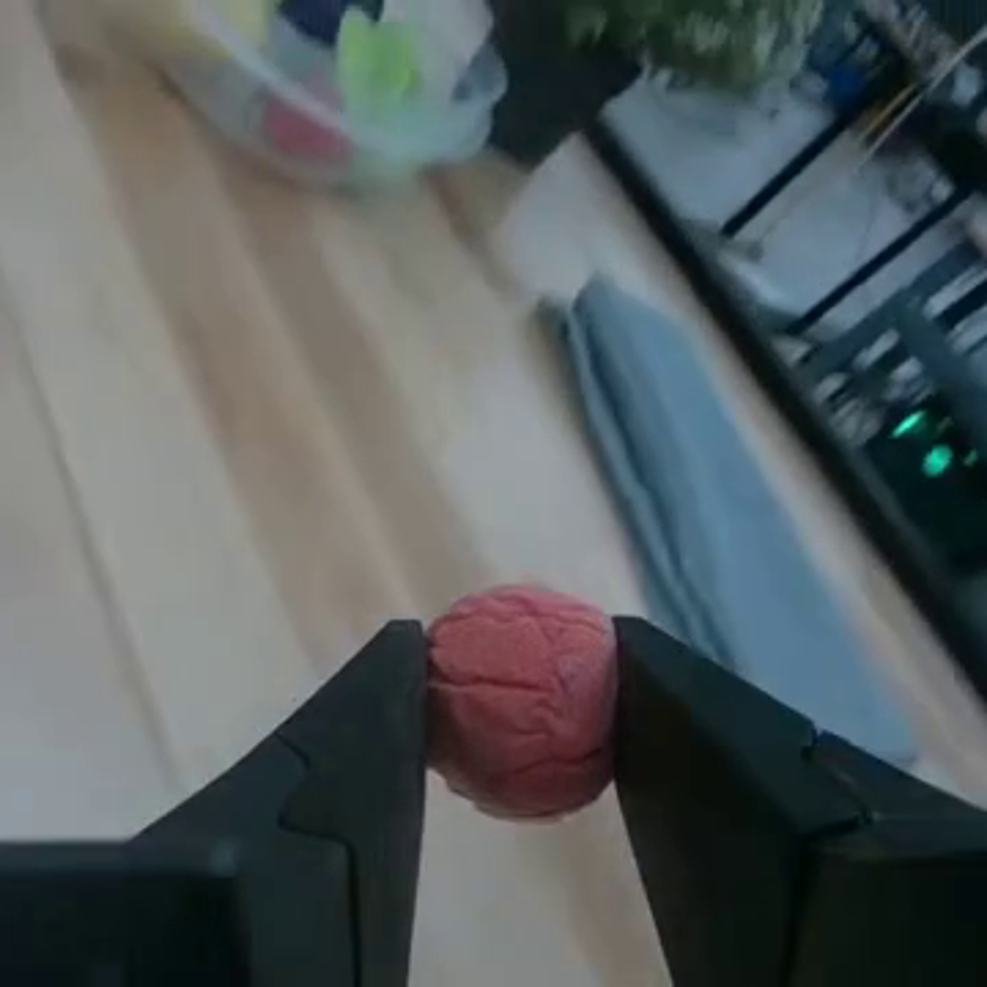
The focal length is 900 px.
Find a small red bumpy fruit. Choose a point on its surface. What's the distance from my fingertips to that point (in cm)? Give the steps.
Where the fingertips would meet: at (519, 650), depth ≈ 10.9 cm
Small red bumpy fruit: at (516, 697), depth ≈ 9.6 cm
Ahead = object depth − fingertip depth = 9.6 − 10.9 = -1.3 cm
Right of the fingertips ≈ -0.1 cm
Down from the fingertips ≈ 0.3 cm
Straight-line distance = √(ahead² + right² + down²) = √((-1.3)² + (-0.1)² + 0.3²) = 1.3 cm
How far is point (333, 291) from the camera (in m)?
0.326
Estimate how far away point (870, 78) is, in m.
3.092
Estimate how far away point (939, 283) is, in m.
3.029
